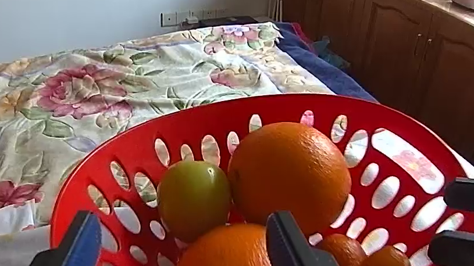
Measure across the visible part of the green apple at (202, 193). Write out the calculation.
Physical size: about 4.8 cm
Edges: (159, 215), (228, 180)
Size in pixels = sqrt((228 - 159)^2 + (215 - 180)^2) = 77 px
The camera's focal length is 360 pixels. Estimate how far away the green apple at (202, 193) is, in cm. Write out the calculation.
Depth = focal length * physical size / size in pixels = 360 * 4.8 / 77 = 22.4 cm
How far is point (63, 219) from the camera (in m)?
0.160
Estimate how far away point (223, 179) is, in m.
0.224
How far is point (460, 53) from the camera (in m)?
1.032
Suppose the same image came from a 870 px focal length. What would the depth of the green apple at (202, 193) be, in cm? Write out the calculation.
Depth = focal length * physical size / size in pixels = 870 * 4.8 / 77 = 54.2 cm
